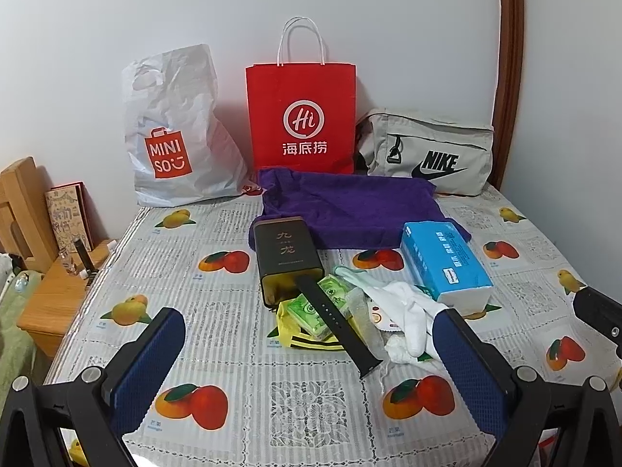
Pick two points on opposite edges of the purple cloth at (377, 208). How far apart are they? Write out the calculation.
Real size ≈ 33.6 cm
Edges: (262, 208), (441, 209)
Size in the image = √((441 − 262)² + (209 − 208)²) = 179 px
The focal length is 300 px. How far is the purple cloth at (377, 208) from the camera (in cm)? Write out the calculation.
Depth = focal length × real size ÷ size in the image = 300 × 33.6 ÷ 179 = 56.3 cm
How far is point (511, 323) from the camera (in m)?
0.334
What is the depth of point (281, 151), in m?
0.629
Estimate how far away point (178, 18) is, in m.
0.523
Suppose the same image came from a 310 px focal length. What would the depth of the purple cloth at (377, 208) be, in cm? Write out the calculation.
Depth = focal length × real size ÷ size in the image = 310 × 33.6 ÷ 179 = 58.2 cm
